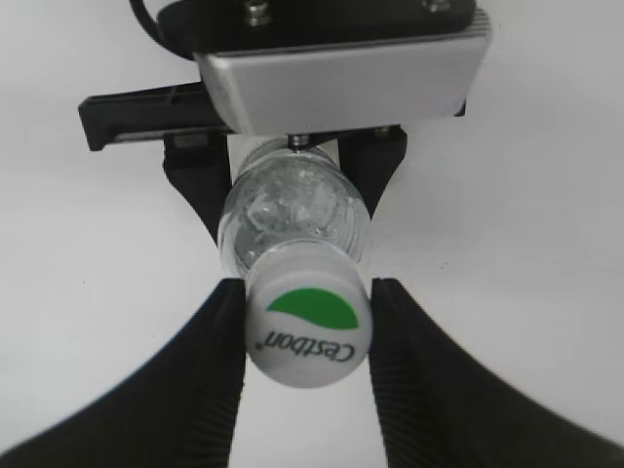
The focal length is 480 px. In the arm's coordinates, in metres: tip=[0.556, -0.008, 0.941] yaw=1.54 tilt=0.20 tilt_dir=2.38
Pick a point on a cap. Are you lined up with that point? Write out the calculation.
Cap: at (307, 331)
Where the gripper would land: (309, 316)
Offset right in the picture ~ -0.002 m
Offset up in the picture ~ 0.002 m
Picture right, in the arm's axes = (cos(yaw), sin(yaw)) = (cos(1.54), sin(1.54)) = (0.031, 1.000)
Picture up, in the arm's axes = (-sin(yaw), cos(yaw)) = (-1.000, 0.031)
Move = offset right * picture right + offset up * picture up = -0.002 * (0.031, 1.000) + 0.002 * (-1.000, 0.031) = (-0.002, -0.002) m
Goal = tip + move = (0.556, -0.008) + (-0.002, -0.002) = (0.554, -0.010) m
Length of the move = sqrt((-0.002)**2 + (-0.002)**2) = 0.003 m
Lined up (within 0.02 m)? 0.003 < 0.02, so yes
